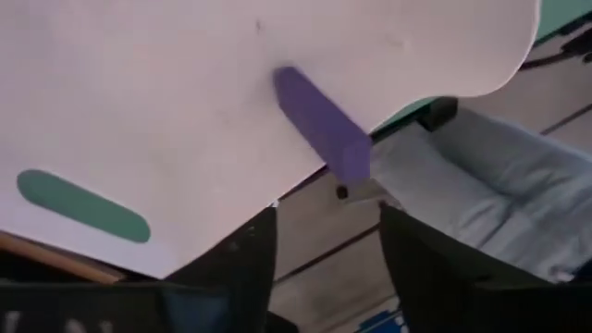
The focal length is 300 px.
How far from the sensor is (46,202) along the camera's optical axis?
0.193m

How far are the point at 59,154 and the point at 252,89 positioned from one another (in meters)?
0.122

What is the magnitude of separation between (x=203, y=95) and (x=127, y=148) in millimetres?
60

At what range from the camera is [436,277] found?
6.8cm

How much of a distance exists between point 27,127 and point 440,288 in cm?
21.0

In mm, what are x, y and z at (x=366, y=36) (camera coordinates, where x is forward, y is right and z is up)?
(194, 45, 87)

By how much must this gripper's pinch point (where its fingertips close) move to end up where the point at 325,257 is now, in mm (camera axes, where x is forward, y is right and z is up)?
(1724, 153, -520)

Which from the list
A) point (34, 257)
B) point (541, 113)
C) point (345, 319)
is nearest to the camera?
point (34, 257)

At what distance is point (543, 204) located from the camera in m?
0.545

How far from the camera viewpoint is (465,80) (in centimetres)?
15.4

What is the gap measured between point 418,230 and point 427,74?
0.123 m

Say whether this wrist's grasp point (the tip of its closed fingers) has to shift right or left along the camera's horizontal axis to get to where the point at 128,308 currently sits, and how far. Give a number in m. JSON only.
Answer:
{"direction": "left", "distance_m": 0.031}

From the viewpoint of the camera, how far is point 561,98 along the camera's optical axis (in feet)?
5.215

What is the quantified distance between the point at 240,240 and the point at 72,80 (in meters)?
0.144

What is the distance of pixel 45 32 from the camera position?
0.139 meters

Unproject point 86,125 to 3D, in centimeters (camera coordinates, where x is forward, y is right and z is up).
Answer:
(17.1, -12.2, 2.5)

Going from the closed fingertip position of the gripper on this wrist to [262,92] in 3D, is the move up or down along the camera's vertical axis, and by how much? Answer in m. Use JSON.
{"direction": "up", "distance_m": 0.069}

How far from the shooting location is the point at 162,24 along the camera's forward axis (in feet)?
0.501

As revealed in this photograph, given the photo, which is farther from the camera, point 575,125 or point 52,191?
point 575,125

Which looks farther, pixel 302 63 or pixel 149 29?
pixel 302 63

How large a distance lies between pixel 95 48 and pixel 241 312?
0.502 ft

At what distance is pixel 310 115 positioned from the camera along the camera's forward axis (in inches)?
6.11

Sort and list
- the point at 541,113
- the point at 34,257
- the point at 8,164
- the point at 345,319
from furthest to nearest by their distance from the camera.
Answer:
the point at 345,319
the point at 541,113
the point at 34,257
the point at 8,164

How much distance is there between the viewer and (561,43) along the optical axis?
253 millimetres

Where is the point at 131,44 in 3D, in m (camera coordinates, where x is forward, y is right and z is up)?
(0.154, -0.086, 0.065)

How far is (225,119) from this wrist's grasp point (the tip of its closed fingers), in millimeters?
115
